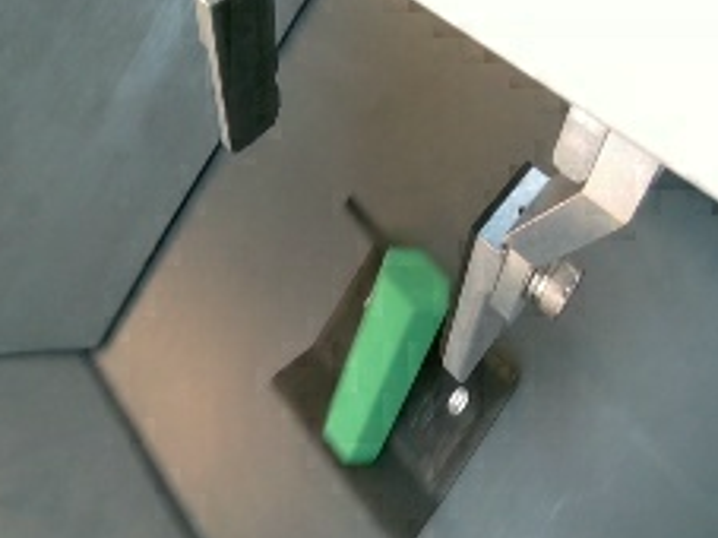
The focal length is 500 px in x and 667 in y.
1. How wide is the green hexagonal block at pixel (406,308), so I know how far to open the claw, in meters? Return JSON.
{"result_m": 0.038}
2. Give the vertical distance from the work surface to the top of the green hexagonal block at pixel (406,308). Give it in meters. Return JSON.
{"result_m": 0.093}
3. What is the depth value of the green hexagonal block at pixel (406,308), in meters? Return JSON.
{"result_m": 0.250}
